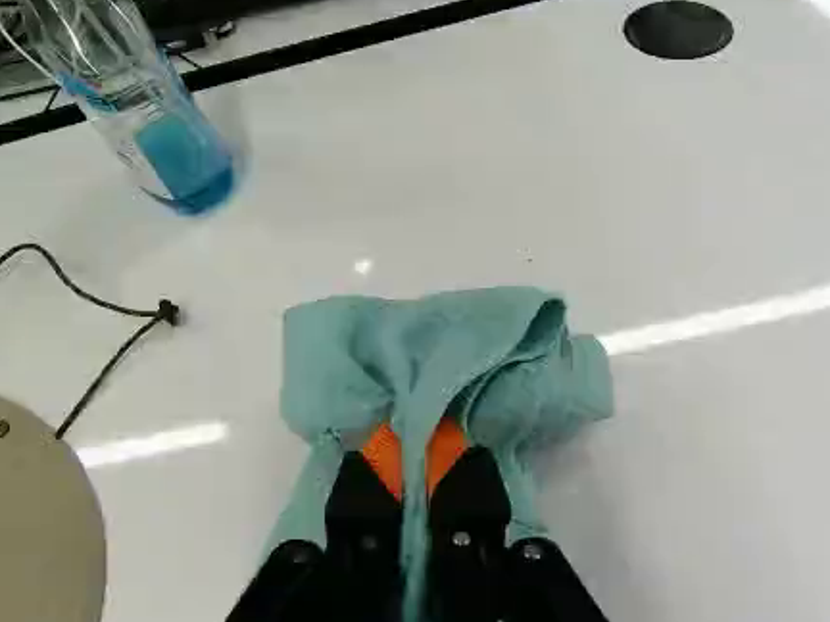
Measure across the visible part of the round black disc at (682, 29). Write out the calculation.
Real size: about 9.0 cm
Edge pixels: (625, 29), (732, 29)
Size in pixels = 732 - 625 = 107 px
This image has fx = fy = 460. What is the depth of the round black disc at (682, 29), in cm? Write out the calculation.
Distance from the camera = focal length * real size / size in pixels = 460 * 9.0 / 107 = 38.7 cm
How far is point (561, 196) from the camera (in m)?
0.335
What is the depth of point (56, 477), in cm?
27.8
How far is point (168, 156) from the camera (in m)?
0.331
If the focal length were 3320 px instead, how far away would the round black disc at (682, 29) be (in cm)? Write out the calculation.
Distance from the camera = focal length * real size / size in pixels = 3320 * 9.0 / 107 = 279.3 cm
